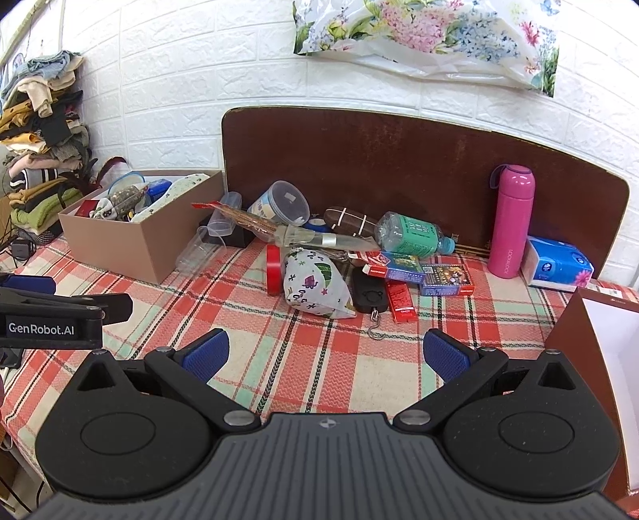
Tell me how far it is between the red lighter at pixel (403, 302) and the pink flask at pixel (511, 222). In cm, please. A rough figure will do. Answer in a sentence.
I'd say 23 centimetres.
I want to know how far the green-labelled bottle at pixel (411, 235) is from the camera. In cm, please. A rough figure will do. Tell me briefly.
About 46 centimetres.
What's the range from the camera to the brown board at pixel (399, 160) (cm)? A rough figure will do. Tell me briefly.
Roughly 49 centimetres.
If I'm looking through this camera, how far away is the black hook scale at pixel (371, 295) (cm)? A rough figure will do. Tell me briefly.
About 42 centimetres.
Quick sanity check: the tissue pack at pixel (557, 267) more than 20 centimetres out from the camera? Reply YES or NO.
YES
